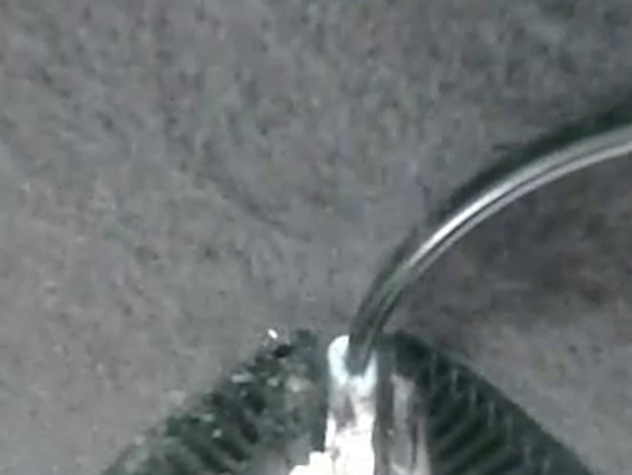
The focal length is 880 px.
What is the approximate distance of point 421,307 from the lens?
13.0 centimetres

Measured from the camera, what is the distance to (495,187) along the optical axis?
10.9 centimetres

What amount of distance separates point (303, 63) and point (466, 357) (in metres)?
0.058

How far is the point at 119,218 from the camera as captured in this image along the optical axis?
130 millimetres

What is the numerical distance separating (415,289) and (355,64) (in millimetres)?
39

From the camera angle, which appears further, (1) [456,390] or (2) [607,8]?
(1) [456,390]

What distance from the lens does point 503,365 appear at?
137 mm

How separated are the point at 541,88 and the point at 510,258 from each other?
0.095ft

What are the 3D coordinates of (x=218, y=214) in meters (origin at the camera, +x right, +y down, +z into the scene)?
(-0.014, -0.003, 0.125)

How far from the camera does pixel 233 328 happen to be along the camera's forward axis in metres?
0.144

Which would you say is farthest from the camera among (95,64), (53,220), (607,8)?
(53,220)

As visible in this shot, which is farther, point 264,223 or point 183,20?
point 264,223

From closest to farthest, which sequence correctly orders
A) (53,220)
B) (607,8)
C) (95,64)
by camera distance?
(607,8) → (95,64) → (53,220)

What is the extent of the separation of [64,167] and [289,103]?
1.43 inches

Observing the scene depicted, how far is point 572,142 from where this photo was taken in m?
0.102

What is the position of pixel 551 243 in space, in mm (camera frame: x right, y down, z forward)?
(31, 1, 115)

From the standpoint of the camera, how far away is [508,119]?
0.333ft

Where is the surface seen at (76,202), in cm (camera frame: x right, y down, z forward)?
(-3.4, -0.5, 13.0)

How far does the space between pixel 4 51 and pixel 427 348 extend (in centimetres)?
6.7

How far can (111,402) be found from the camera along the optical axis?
0.170 metres

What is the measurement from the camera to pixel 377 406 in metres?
0.121

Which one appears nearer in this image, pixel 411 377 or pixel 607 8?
pixel 607 8
